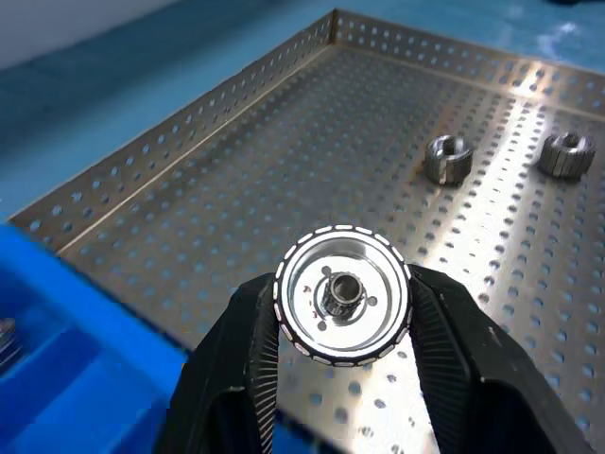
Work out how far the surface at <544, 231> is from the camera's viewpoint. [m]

0.280

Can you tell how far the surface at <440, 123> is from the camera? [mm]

369

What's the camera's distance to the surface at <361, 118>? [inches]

14.5

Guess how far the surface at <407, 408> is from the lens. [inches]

7.7

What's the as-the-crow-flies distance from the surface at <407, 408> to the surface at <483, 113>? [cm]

31.6

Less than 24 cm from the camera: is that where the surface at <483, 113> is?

nope

